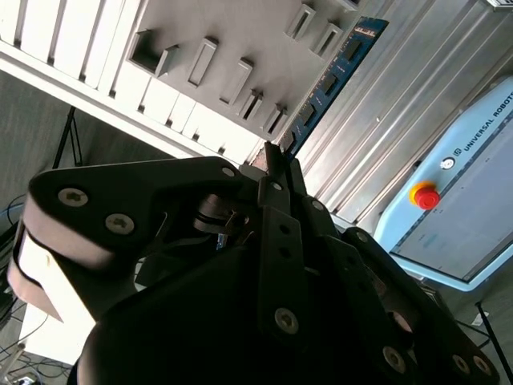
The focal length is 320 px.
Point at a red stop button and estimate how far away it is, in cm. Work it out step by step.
Pixel: (424, 195)
Endpoints: (409, 202), (437, 191)
Span in the image = sqrt((437 - 409)^2 + (202 - 191)^2) = 30 px
Real span: about 3.8 cm
Distance = focal length * real span / span in the image = 320 * 3.8 / 30 = 40.5 cm
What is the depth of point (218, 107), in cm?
41.1
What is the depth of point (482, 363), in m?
0.088
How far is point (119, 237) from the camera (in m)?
0.073
